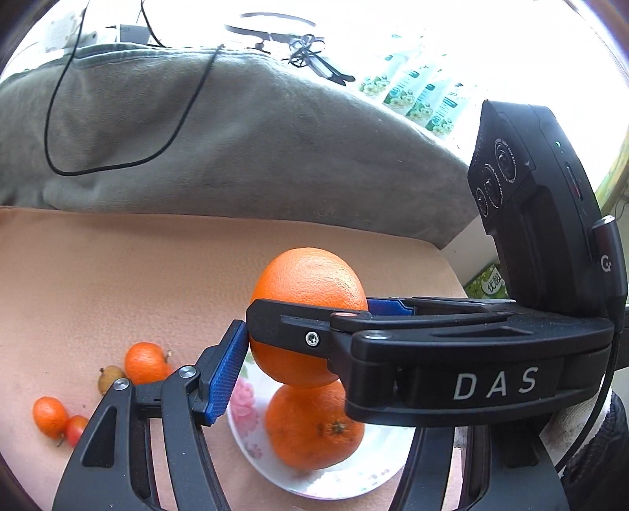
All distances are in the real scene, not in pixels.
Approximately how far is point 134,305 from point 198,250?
93 mm

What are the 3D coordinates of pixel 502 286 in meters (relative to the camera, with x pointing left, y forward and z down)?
(-0.603, 0.574, 0.083)

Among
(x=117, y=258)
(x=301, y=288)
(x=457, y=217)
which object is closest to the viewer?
(x=301, y=288)

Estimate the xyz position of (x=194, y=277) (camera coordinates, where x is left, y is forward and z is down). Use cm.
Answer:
(11.7, 22.4, 1.8)

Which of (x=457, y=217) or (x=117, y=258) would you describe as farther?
(x=457, y=217)

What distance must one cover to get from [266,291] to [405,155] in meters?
0.253

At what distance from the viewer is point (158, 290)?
19.9 centimetres

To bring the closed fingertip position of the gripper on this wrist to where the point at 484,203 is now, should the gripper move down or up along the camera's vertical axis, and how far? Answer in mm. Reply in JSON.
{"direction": "up", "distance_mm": 64}

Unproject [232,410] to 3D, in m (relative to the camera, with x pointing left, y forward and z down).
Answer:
(0.055, 0.141, 0.106)

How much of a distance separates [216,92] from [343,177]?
0.169 metres

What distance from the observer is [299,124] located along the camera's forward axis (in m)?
0.200

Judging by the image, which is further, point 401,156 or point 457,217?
point 457,217

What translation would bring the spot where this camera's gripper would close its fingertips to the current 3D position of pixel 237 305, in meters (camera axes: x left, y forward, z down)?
(0.071, 0.095, 0.010)

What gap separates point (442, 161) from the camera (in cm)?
28.1

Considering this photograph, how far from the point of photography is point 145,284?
0.195 meters

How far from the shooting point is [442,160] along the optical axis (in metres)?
0.280

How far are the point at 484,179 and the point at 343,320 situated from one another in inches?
3.76

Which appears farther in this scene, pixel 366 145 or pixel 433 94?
pixel 433 94

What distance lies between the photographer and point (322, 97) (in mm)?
192

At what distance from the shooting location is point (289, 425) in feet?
0.398

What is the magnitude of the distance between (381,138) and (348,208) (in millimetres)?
110

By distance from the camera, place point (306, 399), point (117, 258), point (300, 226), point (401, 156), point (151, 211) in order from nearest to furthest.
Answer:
point (306, 399) → point (117, 258) → point (151, 211) → point (401, 156) → point (300, 226)

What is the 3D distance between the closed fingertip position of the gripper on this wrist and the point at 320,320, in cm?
5.2

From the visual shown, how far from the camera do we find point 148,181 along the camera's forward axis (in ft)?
0.628

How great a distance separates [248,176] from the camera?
0.224 meters

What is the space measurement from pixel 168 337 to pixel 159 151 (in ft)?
0.530

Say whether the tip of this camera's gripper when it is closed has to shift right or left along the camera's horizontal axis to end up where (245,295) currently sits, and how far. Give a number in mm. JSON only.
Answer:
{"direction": "left", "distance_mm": 65}
